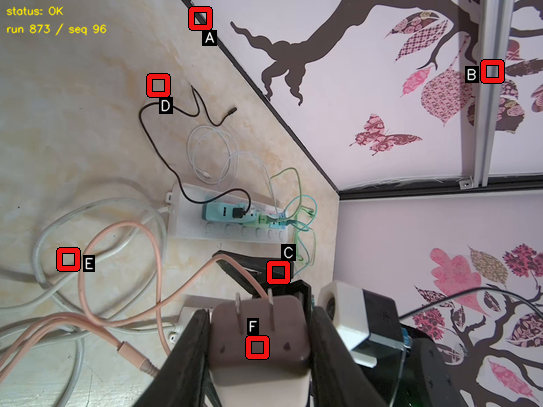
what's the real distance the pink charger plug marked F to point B 0.580m
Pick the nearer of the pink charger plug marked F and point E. the pink charger plug marked F
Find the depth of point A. 0.427m
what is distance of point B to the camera 0.418m
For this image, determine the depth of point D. 0.339m
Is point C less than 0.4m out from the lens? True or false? true
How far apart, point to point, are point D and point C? 0.320m
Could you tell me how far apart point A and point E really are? 0.450m
